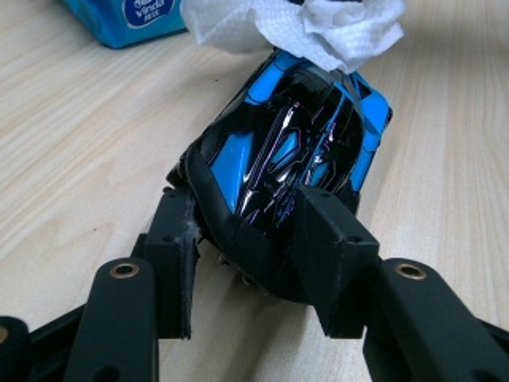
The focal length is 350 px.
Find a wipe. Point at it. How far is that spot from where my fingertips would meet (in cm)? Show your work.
Where the fingertips would meet: at (244, 214), depth ≈ 11.4 cm
Wipe: at (333, 32), depth ≈ 14.0 cm
Ahead = object depth - fingertip depth = 14.0 - 11.4 = 2.6 cm
Right of the fingertips ≈ 3.9 cm
Down from the fingertips ≈ -7.2 cm
Distance = sqrt(ahead^2 + right^2 + down^2) = sqrt(2.6^2 + 3.9^2 + (-7.2)^2) = 8.6 cm
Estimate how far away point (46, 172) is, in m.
0.163
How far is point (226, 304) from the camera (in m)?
0.128
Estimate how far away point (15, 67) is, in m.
0.215
